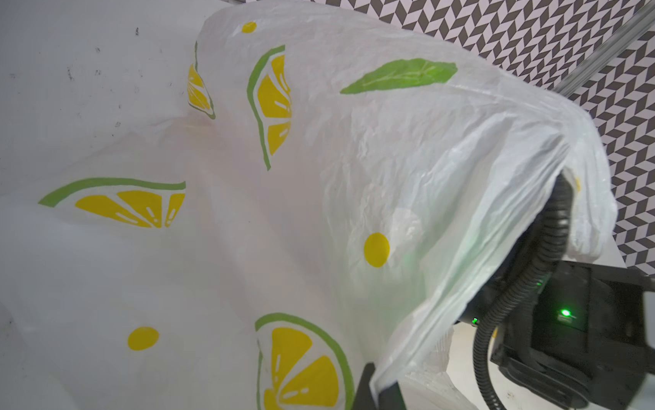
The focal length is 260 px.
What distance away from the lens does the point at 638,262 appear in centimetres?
49.9

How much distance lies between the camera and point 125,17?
378 mm

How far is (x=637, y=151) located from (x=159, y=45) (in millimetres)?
958

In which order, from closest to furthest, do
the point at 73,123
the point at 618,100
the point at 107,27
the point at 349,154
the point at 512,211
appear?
the point at 512,211 < the point at 349,154 < the point at 73,123 < the point at 107,27 < the point at 618,100

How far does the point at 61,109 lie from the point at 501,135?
1.311ft

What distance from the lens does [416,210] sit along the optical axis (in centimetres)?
8.6

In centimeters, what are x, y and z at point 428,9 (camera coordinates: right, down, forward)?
(19.3, -34.1, 48.4)

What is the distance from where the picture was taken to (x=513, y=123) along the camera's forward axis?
8.7 centimetres

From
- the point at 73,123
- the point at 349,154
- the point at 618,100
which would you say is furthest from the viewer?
the point at 618,100

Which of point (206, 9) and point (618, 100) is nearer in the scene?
point (206, 9)

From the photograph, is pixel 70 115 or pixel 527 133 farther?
pixel 70 115

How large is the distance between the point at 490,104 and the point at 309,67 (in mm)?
93

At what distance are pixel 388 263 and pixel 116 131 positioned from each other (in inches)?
13.43

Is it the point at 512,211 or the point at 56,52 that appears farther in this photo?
the point at 56,52

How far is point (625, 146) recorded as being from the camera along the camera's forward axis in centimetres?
54.4

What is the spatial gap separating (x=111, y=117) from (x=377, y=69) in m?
0.32

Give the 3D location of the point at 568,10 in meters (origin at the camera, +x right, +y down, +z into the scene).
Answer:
(0.505, -0.383, 0.500)

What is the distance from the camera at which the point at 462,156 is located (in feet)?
0.28

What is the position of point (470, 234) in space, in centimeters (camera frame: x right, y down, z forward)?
(4.5, 0.9, 7.5)

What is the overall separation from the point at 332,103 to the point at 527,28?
66.7cm

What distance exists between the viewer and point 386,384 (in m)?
0.07

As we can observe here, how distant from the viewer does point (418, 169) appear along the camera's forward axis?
0.289 feet

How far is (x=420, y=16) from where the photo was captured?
1.616 ft
